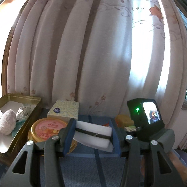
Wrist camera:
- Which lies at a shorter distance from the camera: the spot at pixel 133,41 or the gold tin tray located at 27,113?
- the gold tin tray located at 27,113
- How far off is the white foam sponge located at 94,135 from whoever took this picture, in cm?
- 9.2cm
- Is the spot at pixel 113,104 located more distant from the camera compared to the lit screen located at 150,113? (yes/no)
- yes
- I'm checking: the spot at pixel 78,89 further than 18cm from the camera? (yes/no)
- yes
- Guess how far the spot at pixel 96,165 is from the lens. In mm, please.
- 145mm
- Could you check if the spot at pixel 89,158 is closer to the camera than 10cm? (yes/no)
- no
